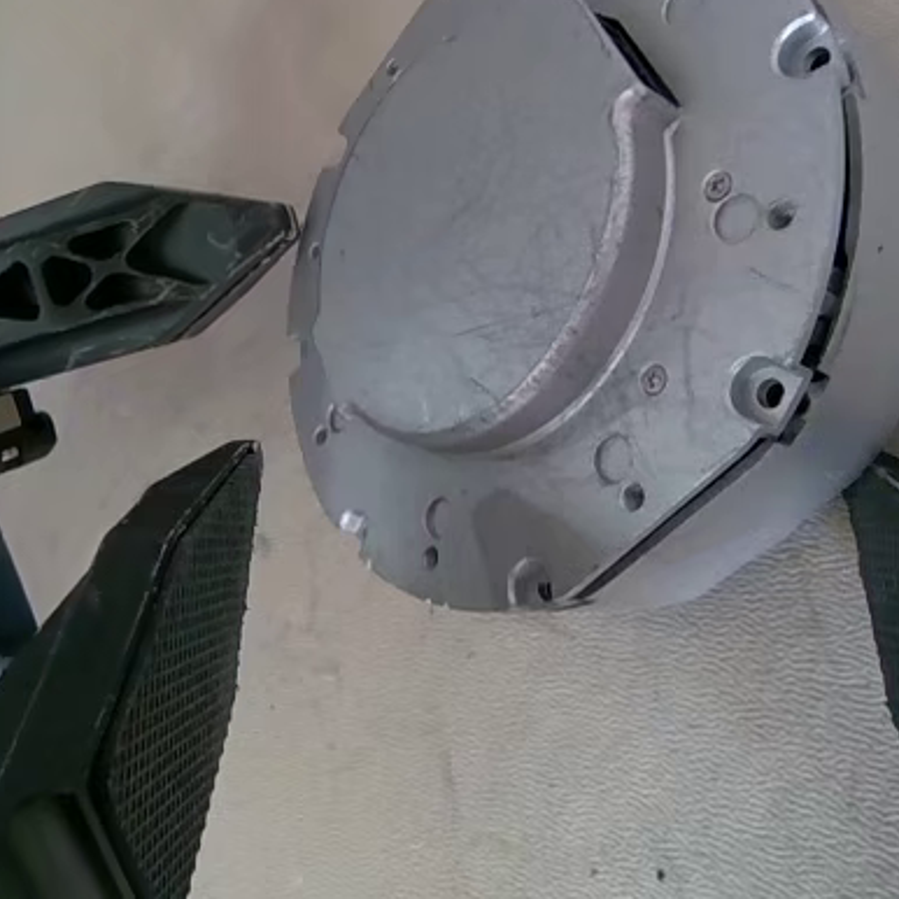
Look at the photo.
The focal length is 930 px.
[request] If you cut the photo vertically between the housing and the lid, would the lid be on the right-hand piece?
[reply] no
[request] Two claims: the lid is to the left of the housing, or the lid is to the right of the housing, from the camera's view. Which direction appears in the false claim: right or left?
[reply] right
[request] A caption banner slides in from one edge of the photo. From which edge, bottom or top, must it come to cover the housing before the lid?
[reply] bottom
